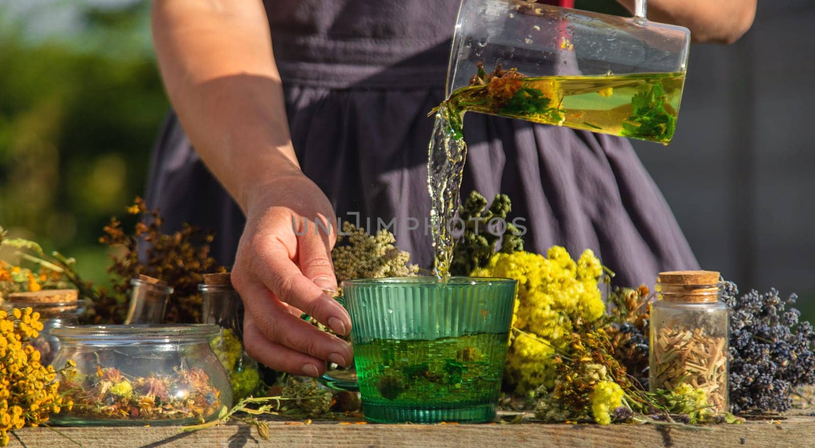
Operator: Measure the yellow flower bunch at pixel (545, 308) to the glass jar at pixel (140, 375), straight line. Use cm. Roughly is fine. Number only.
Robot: 25
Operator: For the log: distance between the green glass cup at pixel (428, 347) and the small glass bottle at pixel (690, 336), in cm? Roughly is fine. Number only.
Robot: 15
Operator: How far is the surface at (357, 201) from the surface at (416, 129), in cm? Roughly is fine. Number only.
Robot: 7
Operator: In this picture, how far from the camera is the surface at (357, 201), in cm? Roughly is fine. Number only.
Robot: 101
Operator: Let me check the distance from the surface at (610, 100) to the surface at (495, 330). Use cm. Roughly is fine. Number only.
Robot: 16
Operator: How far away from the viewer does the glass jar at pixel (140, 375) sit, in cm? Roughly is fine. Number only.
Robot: 71
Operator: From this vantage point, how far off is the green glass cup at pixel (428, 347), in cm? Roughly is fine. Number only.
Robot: 71
